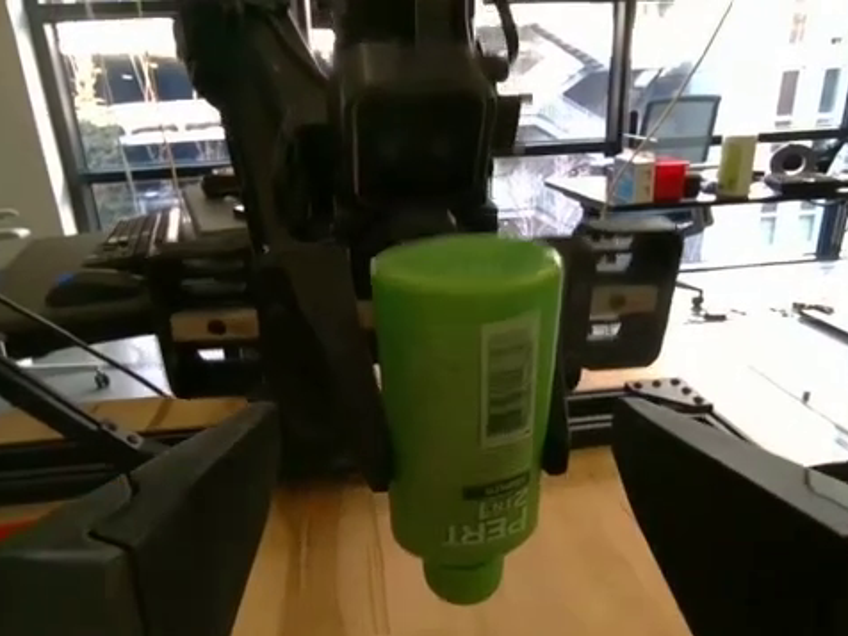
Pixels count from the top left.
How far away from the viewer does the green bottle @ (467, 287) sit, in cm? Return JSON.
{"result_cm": 10.5}
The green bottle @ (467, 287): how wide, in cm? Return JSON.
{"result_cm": 3.3}
